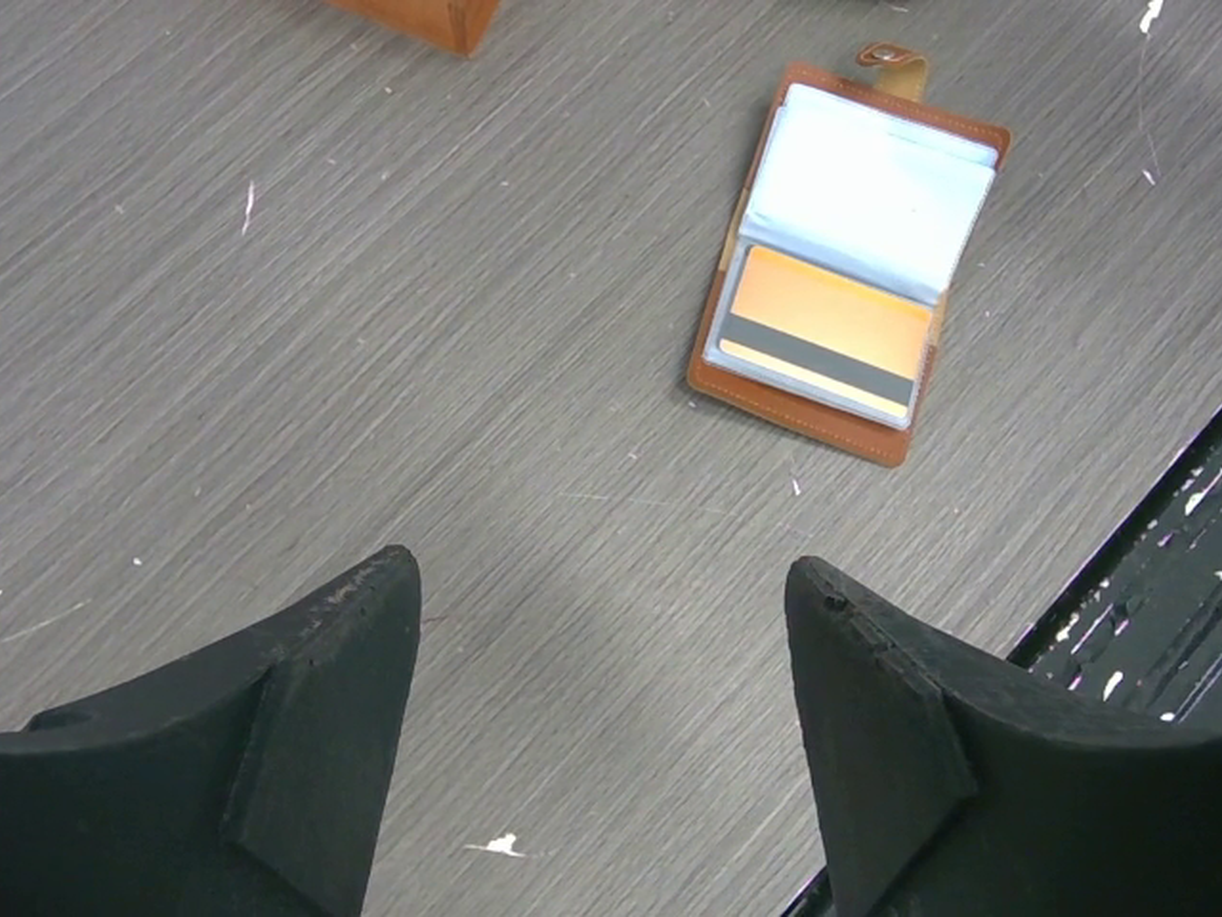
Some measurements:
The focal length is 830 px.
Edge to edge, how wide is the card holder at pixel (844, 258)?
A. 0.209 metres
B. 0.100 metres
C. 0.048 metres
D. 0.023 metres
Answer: B
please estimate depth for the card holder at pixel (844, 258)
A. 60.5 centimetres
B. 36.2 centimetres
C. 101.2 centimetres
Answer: B
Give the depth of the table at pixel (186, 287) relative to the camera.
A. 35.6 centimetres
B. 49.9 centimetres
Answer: A
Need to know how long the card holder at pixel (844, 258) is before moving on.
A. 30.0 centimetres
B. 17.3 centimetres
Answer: B
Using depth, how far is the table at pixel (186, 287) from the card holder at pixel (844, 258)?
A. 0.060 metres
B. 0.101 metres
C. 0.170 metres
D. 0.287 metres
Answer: D
